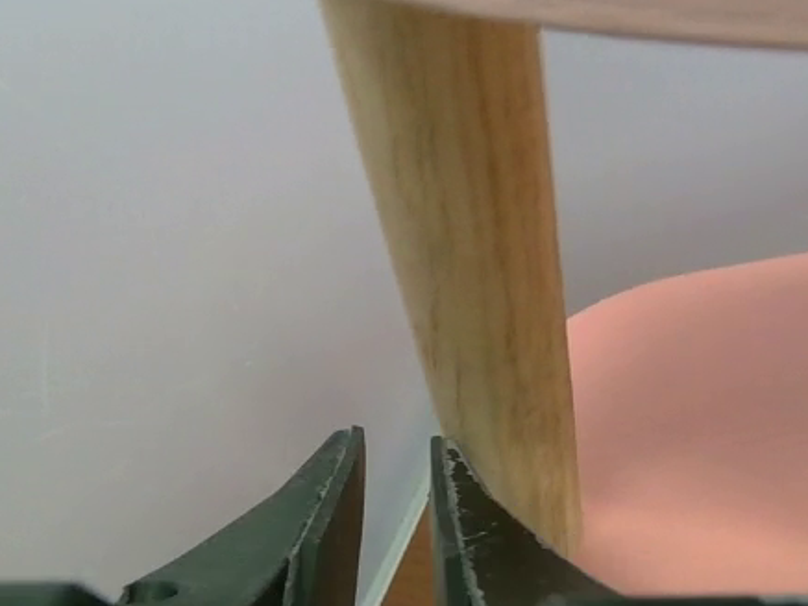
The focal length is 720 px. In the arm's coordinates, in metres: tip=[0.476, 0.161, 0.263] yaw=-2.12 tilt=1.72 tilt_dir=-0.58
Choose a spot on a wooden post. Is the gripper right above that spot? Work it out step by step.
Wooden post: at (444, 89)
Going straight down, the gripper lands at: (443, 591)
Offset right in the picture ≈ 0.023 m
Offset up in the picture ≈ -0.006 m, ignoring height (the point only appears above the landing spot because of the viewpoint)
Picture right, in the arm's axes = (cos(yaw), sin(yaw)) = (cos(-2.12), sin(-2.12)) = (-0.522, -0.853)
Picture up, in the arm's axes = (-sin(yaw), cos(yaw)) = (0.853, -0.522)
Move = offset right * picture right + offset up * picture up = 0.023 * (-0.522, -0.853) + (-0.006) * (0.853, -0.522) = (-0.017, -0.016) m
New position = tip + move = (0.476, 0.161) + (-0.017, -0.016) = (0.459, 0.145) m
Distance to move = sqrt((-0.017)^2 + (-0.016)^2) = 0.023 m
Lined up (within 0.02 m)? 0.023 >= 0.02, so no
